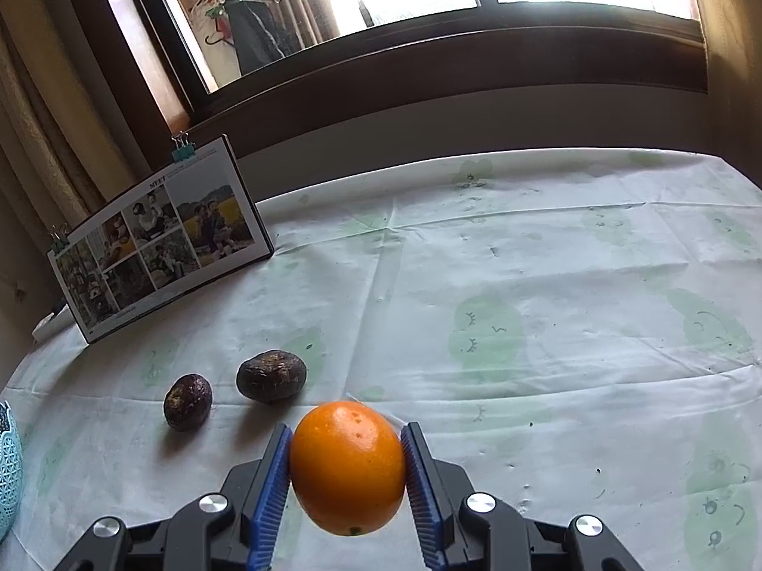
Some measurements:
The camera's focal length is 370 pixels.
1. In the camera image, the small brown fruit at column 189, row 397 is present on which side of the large orange at column 348, row 475: right or left?
left
2. A vertical line sweeps across the photo from right to left. Which does it reach last, the large orange at column 348, row 475 or the small brown fruit at column 189, row 397?
the small brown fruit
